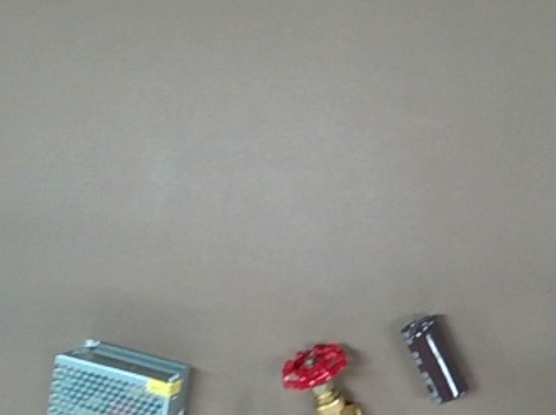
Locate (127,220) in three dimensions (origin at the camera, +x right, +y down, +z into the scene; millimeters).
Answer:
(-123, 12, 557)

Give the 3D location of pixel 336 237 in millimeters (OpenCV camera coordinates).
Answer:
(46, 24, 504)

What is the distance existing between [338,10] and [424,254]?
198 mm

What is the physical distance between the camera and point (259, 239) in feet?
1.715

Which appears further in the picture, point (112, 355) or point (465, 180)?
point (112, 355)

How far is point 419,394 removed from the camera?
1.579 feet

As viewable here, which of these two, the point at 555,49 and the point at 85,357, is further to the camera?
the point at 85,357

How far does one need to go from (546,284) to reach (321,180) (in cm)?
18.8

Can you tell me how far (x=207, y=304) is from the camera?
0.535 meters

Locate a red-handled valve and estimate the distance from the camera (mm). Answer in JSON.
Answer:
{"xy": [319, 387], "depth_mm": 477}

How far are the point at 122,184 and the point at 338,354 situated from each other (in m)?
0.230

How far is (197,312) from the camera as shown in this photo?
0.538 meters

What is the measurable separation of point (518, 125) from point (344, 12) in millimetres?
158

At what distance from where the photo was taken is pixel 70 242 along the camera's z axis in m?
0.573

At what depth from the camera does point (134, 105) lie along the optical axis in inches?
21.94

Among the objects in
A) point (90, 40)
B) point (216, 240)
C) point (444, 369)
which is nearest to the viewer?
point (444, 369)

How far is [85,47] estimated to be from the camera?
571 mm

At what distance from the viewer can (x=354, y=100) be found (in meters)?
0.502
